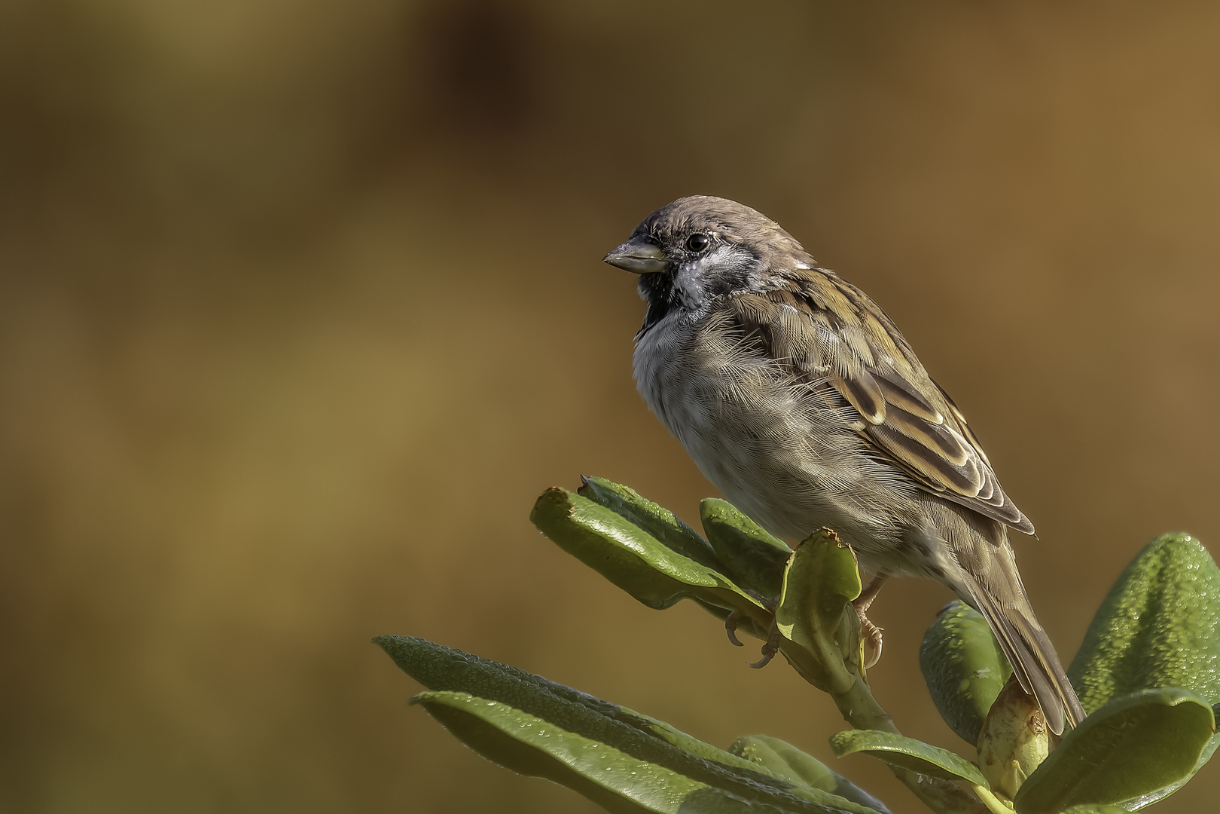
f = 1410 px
Determine whether the bird is narrower than 9 centimetres. True or false?
true
depth from camera for the bird
A rough figure will do.
Maybe 27 centimetres.
Could you tell me how long the bird is in the real world? A rough figure will do.
I'd put the bird at 13 centimetres.
